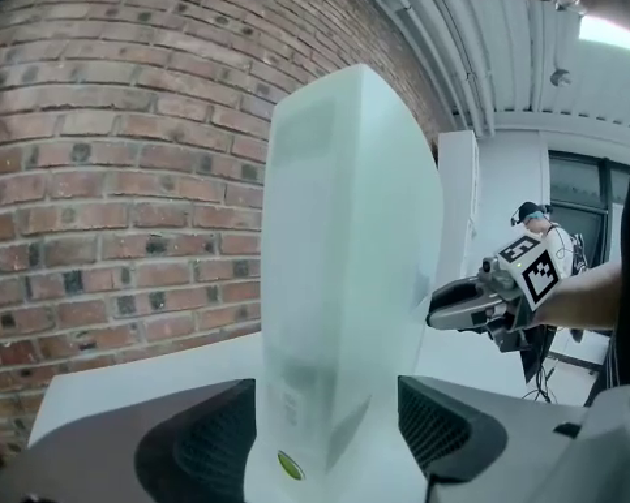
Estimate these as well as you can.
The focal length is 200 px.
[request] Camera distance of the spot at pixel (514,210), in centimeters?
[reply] It's about 161.3 centimeters away.
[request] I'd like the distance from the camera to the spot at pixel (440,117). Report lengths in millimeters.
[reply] Depth: 1483 millimeters.
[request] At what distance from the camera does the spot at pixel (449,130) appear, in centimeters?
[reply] 171.5 centimeters from the camera.
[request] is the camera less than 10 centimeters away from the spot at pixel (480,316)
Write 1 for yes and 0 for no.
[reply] 0
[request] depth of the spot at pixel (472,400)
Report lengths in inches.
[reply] Maybe 1.6 inches.
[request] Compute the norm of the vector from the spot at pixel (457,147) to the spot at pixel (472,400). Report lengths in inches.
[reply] They're about 67.0 inches apart.
